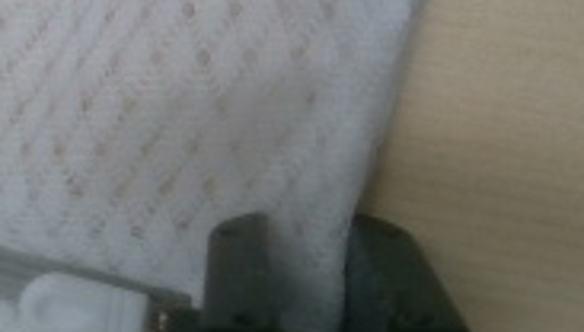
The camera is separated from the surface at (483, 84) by 116 millimetres.
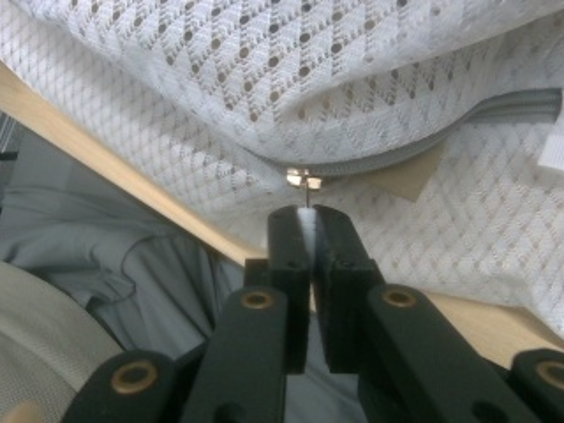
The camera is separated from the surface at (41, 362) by 210 millimetres.
